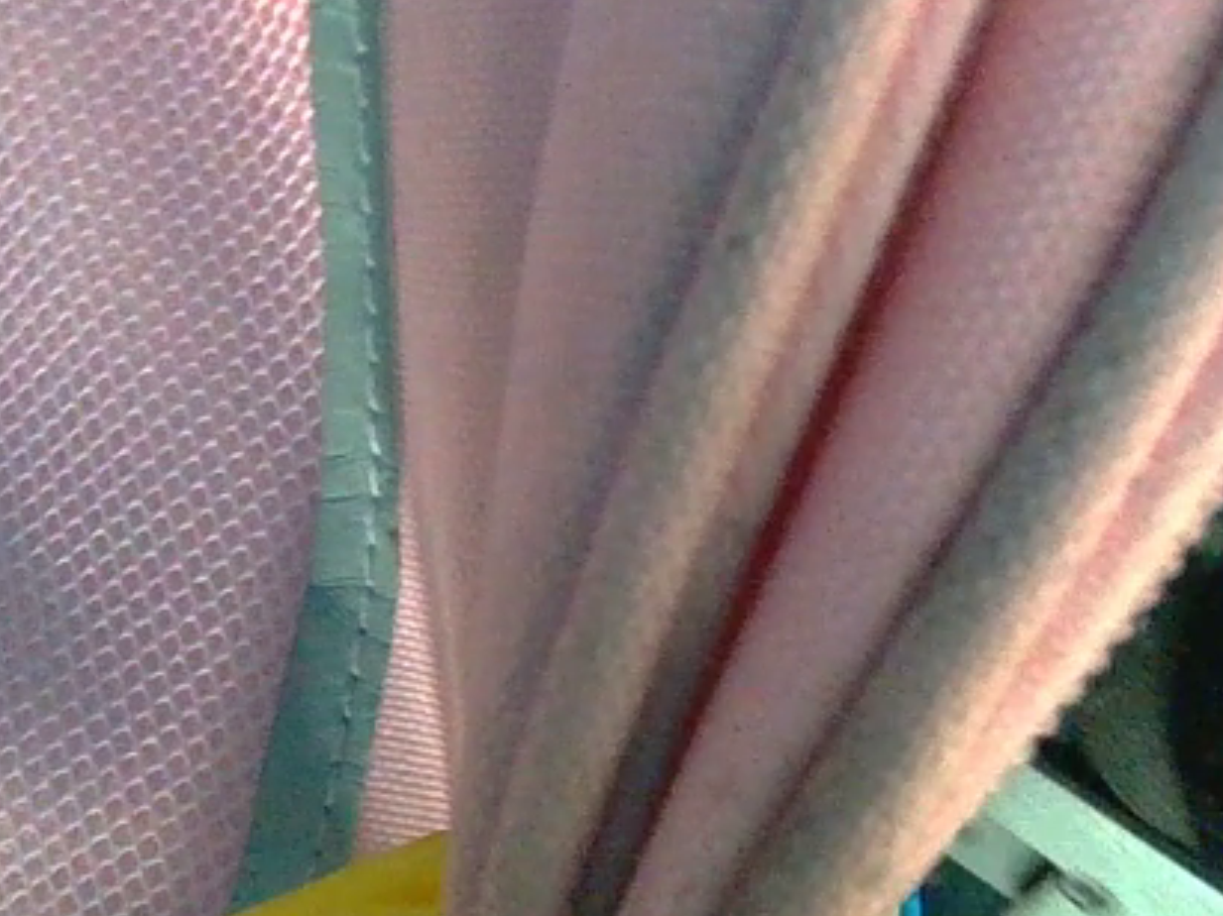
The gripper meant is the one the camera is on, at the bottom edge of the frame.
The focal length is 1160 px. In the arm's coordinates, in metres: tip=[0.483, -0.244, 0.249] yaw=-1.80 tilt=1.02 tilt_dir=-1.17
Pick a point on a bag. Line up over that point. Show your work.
Bag: pixel (775, 355)
Where the gripper would land: (188, 804)
Error right in the picture ≈ -0.024 m, after correcting for the viewing angle (in raw pixels, the point is right of the landing spot)
Error up in the picture ≈ 0.037 m
Picture right, in the arm's axes = (cos(yaw), sin(yaw)) = (cos(-1.80), sin(-1.80)) = (-0.227, -0.974)
Picture up, in the arm's axes = (-sin(yaw), cos(yaw)) = (0.974, -0.227)
Move = error right * picture right + error up * picture up = -0.024 * (-0.227, -0.974) + 0.037 * (0.974, -0.227) = (0.041, 0.015) m
Target = tip + move = (0.483, -0.244) + (0.041, 0.015) = (0.524, -0.229) m
Distance to move = sqrt(0.041^2 + 0.015^2) = 0.044 m
Lined up to begin with (within 0.02 m)? 0.044 >= 0.02, so no
